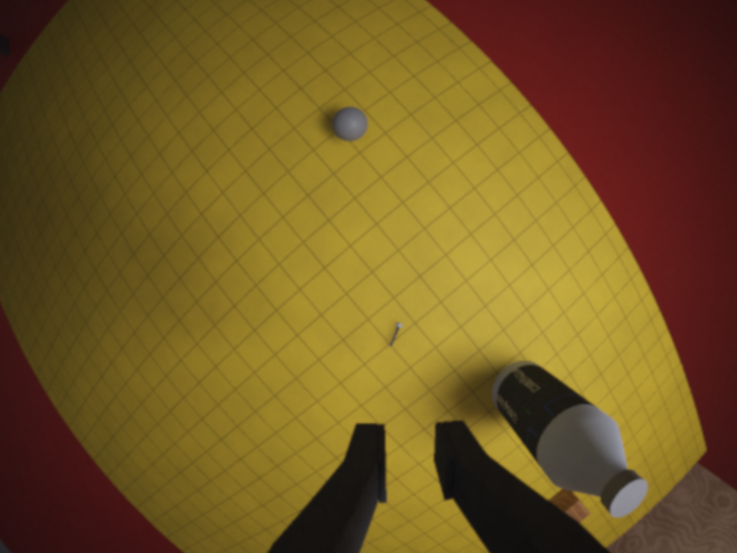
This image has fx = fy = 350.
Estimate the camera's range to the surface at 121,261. 34.3cm
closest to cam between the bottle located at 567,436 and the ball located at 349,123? The bottle
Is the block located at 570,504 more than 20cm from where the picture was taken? Yes
